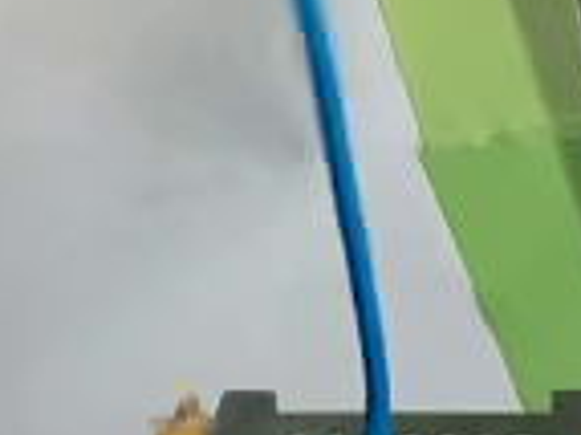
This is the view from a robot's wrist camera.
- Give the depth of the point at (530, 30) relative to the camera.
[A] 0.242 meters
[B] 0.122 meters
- A
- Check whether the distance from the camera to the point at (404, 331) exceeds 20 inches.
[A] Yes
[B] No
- B
